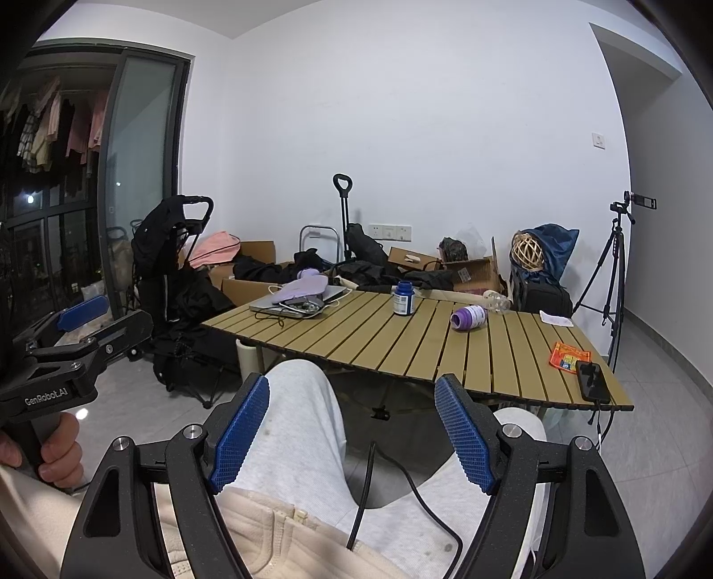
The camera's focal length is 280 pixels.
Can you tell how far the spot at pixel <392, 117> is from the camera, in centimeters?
The spot at pixel <392, 117> sits about 133.6 centimeters away.
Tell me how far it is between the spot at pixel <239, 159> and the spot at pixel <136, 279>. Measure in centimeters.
approx 126.1 centimeters
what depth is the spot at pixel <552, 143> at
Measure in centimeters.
It's roughly 100.8 centimeters from the lens.
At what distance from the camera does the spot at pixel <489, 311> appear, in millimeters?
851 millimeters.
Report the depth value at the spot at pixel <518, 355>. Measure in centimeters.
56.6 centimeters.
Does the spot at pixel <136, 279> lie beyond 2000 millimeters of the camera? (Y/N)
N
